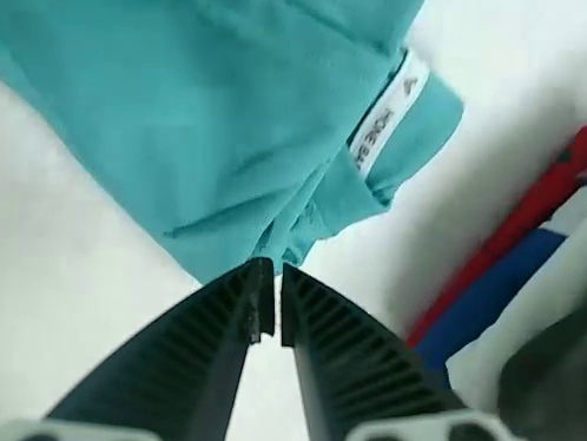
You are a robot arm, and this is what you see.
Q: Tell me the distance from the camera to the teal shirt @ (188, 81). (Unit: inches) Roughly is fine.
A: Depth: 7 inches.
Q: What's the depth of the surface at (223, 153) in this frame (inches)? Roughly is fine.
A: Depth: 8 inches.
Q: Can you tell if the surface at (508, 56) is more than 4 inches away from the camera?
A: Yes.
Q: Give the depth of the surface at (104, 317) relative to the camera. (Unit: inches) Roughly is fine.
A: It's about 8 inches away.
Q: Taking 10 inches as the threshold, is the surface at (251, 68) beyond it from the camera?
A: No.
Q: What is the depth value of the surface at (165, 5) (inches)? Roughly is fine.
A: Close to 7 inches.
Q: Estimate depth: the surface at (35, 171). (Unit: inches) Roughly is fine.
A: 8 inches, roughly.
